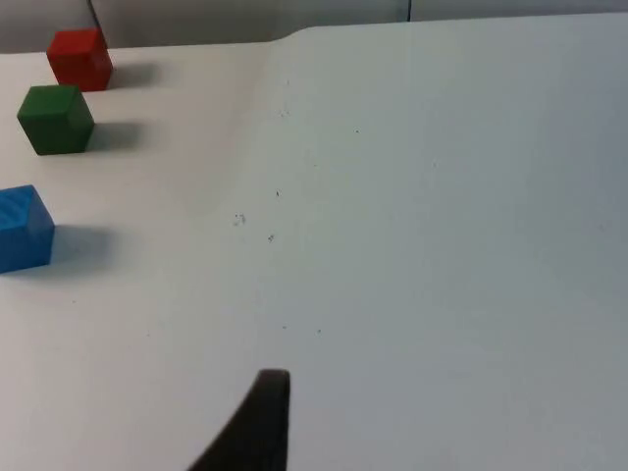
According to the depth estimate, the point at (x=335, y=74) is 68 centimeters from the camera.
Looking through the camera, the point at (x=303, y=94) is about 66 centimeters away.
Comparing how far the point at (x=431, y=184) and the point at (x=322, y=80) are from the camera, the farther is the point at (x=322, y=80).
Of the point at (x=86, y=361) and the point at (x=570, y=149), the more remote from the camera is the point at (x=570, y=149).
